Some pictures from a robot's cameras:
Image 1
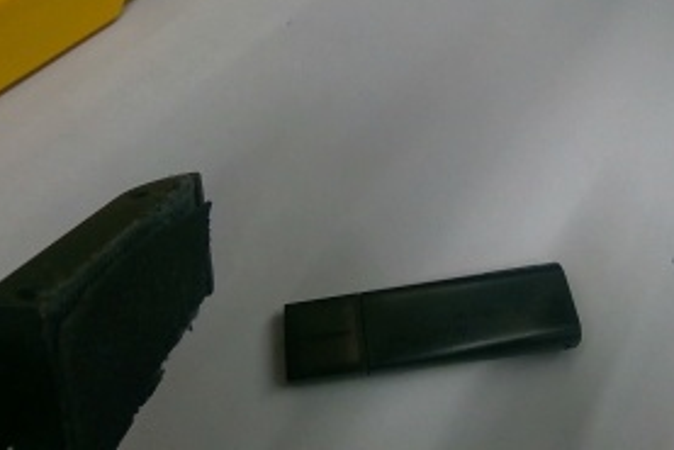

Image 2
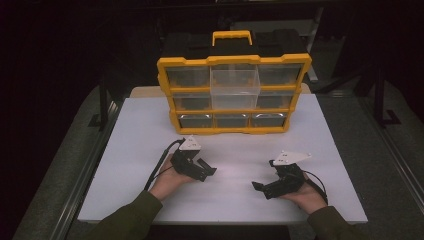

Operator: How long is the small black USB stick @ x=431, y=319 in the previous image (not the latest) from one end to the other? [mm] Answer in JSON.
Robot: {"result_mm": 61}
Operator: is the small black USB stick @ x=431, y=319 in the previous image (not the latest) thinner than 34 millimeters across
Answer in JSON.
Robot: {"result": true}
